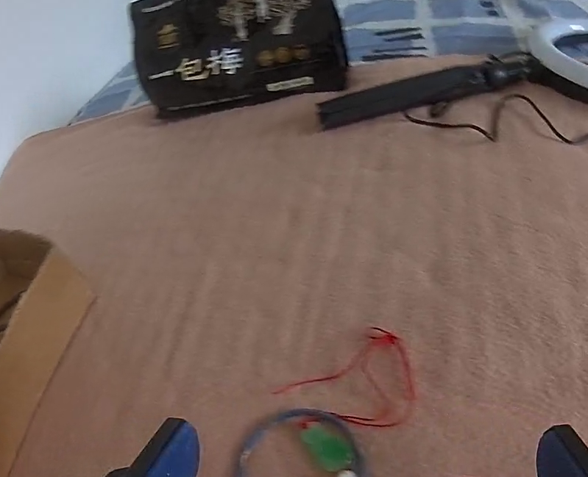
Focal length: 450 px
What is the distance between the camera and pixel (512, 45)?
493 mm
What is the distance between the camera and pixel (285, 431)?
231 mm
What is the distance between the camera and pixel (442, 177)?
335 mm
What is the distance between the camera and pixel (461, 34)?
540 mm
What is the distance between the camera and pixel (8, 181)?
581 mm
